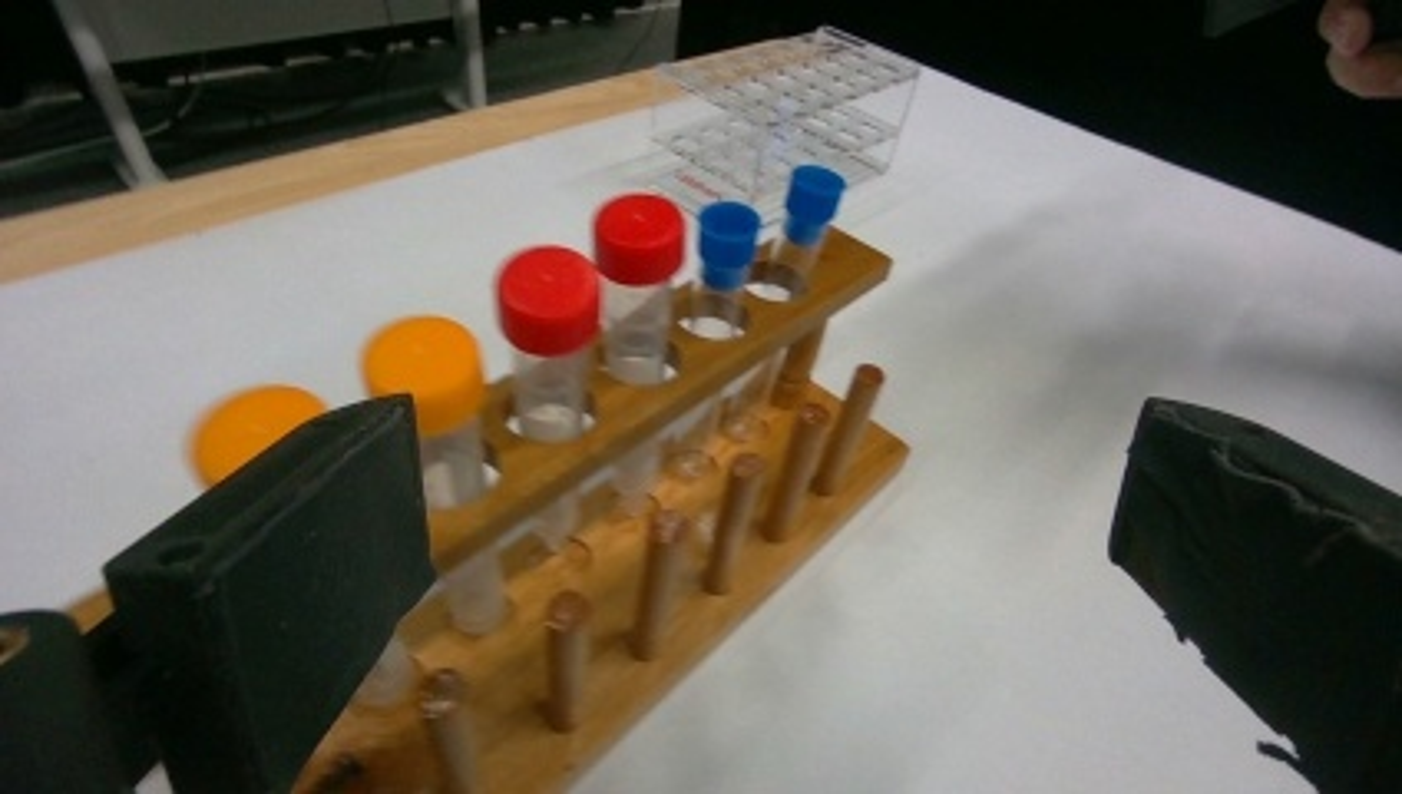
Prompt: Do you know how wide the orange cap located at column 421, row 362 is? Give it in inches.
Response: 0.8 in.

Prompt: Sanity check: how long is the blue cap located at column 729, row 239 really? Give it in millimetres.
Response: 22 mm.

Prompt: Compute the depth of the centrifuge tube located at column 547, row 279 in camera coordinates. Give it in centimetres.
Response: 13.9 cm.

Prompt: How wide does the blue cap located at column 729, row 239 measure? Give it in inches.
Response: 0.6 in.

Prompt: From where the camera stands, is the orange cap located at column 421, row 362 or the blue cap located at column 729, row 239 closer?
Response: The orange cap.

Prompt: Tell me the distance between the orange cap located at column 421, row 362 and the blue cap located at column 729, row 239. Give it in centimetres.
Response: 8.3 cm.

